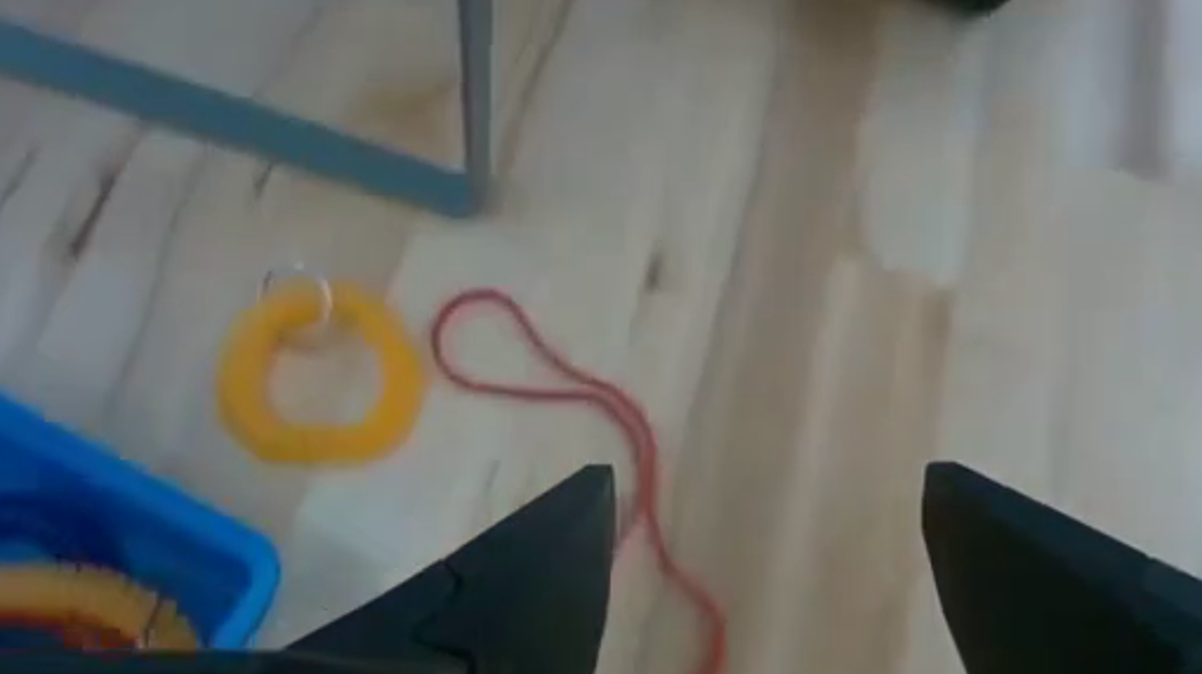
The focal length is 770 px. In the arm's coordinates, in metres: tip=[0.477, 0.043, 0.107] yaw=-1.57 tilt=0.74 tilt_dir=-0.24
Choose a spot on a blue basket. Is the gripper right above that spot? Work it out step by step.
Blue basket: pixel (194, 554)
Where the gripper would land: (661, 574)
Offset right in the picture ≈ -0.100 m
Offset up in the picture ≈ -0.004 m
Picture right, in the arm's axes = (cos(yaw), sin(yaw)) = (cos(-1.57), sin(-1.57)) = (0.001, -1.000)
Picture up, in the arm's axes = (-sin(yaw), cos(yaw)) = (1.000, 0.001)
Move = offset right × picture right + offset up × picture up = -0.100 × (0.001, -1.000) + (-0.004) × (1.000, 0.001) = (-0.004, 0.100) m
Target = tip + move = (0.477, 0.043) + (-0.004, 0.100) = (0.473, 0.143) m
Length of the move = √((-0.004)² + 0.100²) = 0.100 m
Lined up (within 0.02 m)? 0.100 ≥ 0.02, so no
